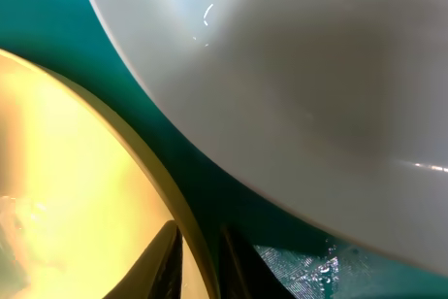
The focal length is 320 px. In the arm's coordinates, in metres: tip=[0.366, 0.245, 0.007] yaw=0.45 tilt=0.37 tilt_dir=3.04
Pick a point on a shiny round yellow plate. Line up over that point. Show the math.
Shiny round yellow plate: at (7, 163)
Going straight down, the gripper lands at: (198, 238)
Gap right in the image ≈ -0.082 m
Gap up in the image ≈ 0.012 m
Image right, in the arm's axes = (cos(yaw), sin(yaw)) = (cos(0.45), sin(0.45)) = (0.900, 0.435)
Image up, in the arm's axes = (-sin(yaw), cos(yaw)) = (-0.435, 0.900)
Move = gap right × image right + gap up × image up = -0.082 × (0.900, 0.435) + 0.012 × (-0.435, 0.900) = (-0.079, -0.025) m
Goal = tip + move = (0.366, 0.245) + (-0.079, -0.025) = (0.287, 0.220) m
Distance to move = √((-0.079)² + (-0.025)²) = 0.083 m
Lined up already (within 0.02 m)? 0.083 ≥ 0.02, so no
